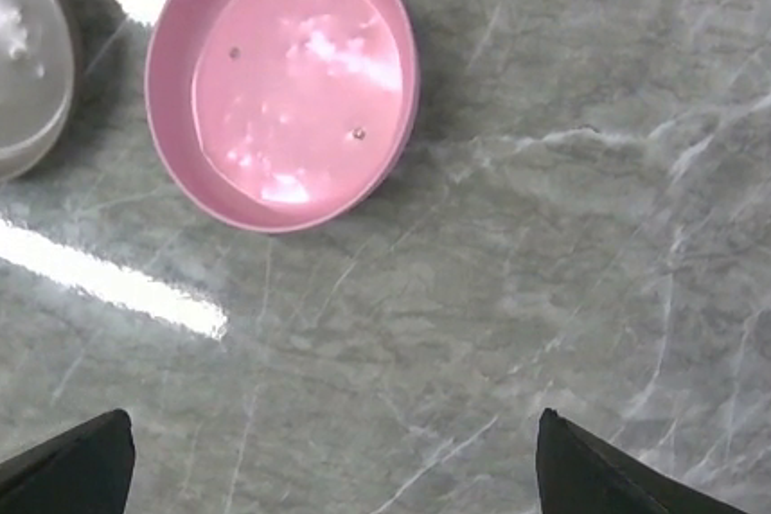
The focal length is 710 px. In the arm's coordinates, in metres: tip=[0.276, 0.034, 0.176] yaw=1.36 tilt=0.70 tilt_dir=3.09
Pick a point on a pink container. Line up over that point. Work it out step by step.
Pink container: pixel (283, 53)
Where the gripper would land: (398, 312)
Offset right in the image ≈ -0.047 m
Offset up in the image ≈ 0.108 m
Image right, in the arm's axes = (cos(yaw), sin(yaw)) = (cos(1.36), sin(1.36)) = (0.209, 0.978)
Image up, in the arm's axes = (-sin(yaw), cos(yaw)) = (-0.978, 0.209)
Move = offset right · image right + offset up · image up = -0.047 · (0.209, 0.978) + 0.108 · (-0.978, 0.209) = (-0.115, -0.023) m
Target = tip + move = (0.276, 0.034) + (-0.115, -0.023) = (0.161, 0.011) m
Distance to move = √((-0.115)² + (-0.023)²) = 0.117 m
Lined up to begin with (within 0.02 m)? 0.117 ≥ 0.02, so no
